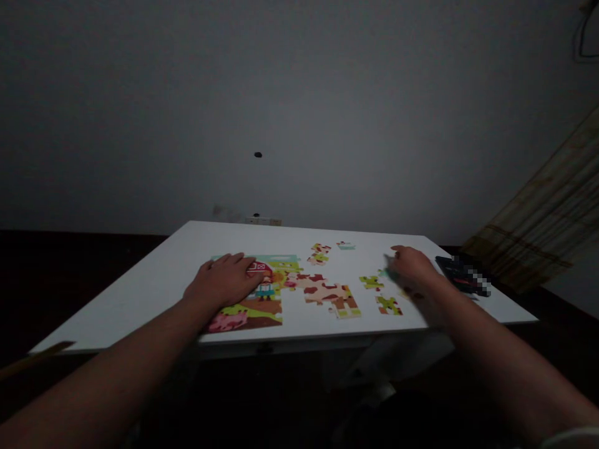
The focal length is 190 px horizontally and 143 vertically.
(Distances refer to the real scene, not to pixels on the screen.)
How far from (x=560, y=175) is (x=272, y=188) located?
6.977 feet

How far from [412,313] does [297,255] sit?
31.6cm

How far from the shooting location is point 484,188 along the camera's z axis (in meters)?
1.44

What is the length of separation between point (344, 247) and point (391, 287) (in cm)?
20.9

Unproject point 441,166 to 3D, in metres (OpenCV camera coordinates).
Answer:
(1.148, -0.620, 1.405)

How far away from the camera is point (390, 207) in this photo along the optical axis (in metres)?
1.70

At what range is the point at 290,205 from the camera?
1.48 metres

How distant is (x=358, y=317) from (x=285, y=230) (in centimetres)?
41.1

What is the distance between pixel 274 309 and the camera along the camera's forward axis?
372 mm

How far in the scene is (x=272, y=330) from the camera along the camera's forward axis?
1.106 feet

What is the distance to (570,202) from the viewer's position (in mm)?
1144

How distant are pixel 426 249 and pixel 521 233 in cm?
166.7

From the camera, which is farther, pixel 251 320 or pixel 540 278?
pixel 540 278

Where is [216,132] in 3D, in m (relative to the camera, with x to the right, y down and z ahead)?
(-0.464, -0.696, 1.167)

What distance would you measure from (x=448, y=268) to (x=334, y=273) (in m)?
0.32

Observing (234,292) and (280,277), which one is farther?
(280,277)

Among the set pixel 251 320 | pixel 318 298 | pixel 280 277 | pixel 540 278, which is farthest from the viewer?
pixel 540 278

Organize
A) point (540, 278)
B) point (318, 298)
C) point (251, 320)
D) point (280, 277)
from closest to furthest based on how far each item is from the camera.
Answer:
point (251, 320), point (318, 298), point (280, 277), point (540, 278)

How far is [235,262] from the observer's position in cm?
44.2

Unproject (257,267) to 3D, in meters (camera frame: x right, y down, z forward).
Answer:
(-0.097, 0.136, 0.482)

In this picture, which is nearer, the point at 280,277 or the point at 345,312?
the point at 345,312

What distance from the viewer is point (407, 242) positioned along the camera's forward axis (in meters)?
0.66

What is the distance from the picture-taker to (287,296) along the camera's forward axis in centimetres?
40.3
